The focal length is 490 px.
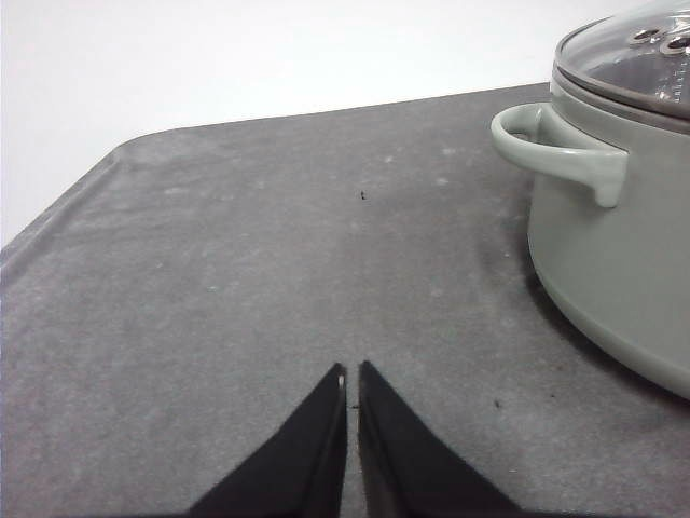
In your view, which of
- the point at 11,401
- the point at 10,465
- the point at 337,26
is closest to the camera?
the point at 10,465

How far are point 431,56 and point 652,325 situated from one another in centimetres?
56.0

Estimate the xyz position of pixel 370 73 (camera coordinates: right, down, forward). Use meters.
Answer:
(0.016, -0.260, 0.693)

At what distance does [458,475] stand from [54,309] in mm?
389

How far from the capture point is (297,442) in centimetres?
8.7

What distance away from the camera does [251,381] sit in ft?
0.949

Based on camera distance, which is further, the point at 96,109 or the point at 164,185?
the point at 96,109

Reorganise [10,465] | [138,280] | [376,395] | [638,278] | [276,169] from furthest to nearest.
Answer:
[276,169], [138,280], [10,465], [638,278], [376,395]

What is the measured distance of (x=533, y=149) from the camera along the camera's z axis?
20.8 cm

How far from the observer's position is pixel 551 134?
24.0cm

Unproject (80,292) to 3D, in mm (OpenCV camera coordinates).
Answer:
(-220, 28, 390)

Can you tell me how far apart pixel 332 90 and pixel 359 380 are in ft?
2.130

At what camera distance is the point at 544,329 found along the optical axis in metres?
0.295

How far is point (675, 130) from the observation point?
0.177 meters

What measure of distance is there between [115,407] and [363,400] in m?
0.235

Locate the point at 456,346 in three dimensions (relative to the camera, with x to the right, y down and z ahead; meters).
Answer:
(0.058, 0.053, 0.292)

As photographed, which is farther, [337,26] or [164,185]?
[337,26]

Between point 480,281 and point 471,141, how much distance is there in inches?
10.24

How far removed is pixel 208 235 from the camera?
1.460 feet

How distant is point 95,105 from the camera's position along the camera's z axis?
0.717 m

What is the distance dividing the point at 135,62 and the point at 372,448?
0.738 m

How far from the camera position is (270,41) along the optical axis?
67.1 cm

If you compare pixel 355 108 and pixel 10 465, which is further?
pixel 355 108
